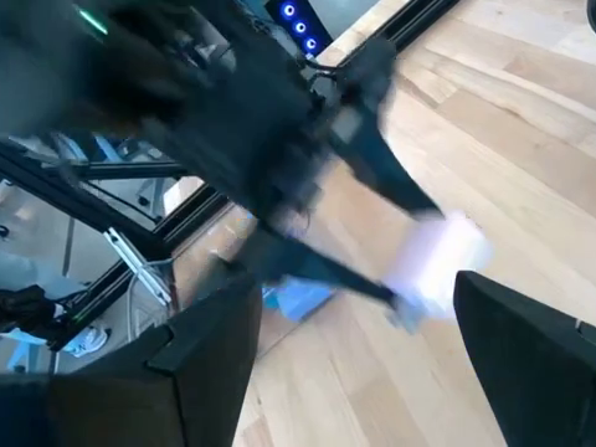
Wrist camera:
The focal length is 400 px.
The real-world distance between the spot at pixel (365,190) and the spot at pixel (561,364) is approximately 47.1 cm.
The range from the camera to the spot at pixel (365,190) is 52.7 cm.
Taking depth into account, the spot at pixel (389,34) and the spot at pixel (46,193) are 58.9 cm apart.
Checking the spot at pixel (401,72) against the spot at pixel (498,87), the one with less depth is the spot at pixel (498,87).
